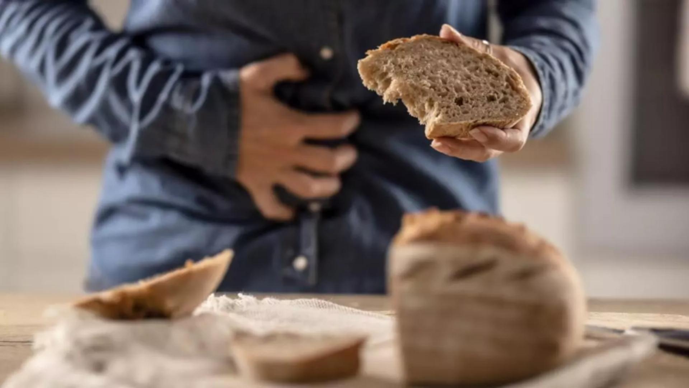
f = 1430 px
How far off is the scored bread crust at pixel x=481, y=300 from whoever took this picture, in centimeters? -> 99.2
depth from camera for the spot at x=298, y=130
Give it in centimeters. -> 145.2
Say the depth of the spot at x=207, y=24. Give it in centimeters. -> 148.5
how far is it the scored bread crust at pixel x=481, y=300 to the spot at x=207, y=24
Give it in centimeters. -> 60.2
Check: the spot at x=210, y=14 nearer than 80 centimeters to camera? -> No
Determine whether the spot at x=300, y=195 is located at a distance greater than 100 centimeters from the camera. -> Yes
